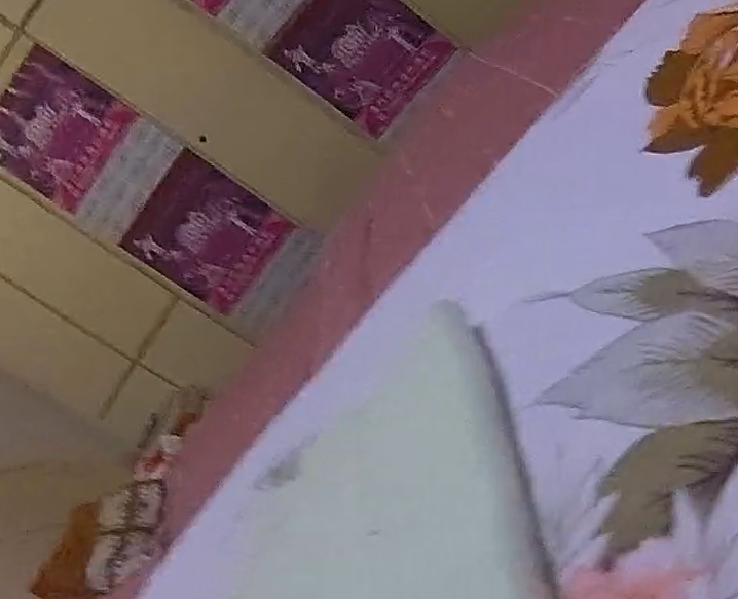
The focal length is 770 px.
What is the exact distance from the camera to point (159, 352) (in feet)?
8.236

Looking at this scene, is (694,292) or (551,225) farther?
(551,225)

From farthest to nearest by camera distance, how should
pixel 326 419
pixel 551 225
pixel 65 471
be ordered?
pixel 65 471, pixel 326 419, pixel 551 225

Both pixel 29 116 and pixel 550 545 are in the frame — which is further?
pixel 29 116

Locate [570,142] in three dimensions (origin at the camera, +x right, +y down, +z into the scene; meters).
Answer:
(0.080, -0.067, 0.306)

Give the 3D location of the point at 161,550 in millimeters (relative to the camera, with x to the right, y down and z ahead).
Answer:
(-494, 548, 1663)

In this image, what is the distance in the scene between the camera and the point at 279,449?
0.370 metres

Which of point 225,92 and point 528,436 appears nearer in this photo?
point 528,436

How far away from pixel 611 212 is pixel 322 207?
7.246 ft

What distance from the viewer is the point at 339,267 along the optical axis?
1584mm

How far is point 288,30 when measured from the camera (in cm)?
224.2

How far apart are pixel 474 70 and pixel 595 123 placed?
5.058 feet

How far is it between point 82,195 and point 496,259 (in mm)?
2261

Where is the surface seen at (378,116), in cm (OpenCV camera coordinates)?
(1.4, -57.2, 235.6)

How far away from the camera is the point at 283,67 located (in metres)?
2.274

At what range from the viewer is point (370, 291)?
130.5 centimetres

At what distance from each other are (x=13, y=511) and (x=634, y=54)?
203.2cm

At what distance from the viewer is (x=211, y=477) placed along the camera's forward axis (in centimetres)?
165.1

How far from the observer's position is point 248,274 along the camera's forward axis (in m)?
2.467

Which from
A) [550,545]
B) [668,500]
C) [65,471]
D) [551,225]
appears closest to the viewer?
[668,500]

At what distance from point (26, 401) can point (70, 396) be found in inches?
6.73

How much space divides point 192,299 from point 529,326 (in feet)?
7.580

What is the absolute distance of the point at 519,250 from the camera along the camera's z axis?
286mm
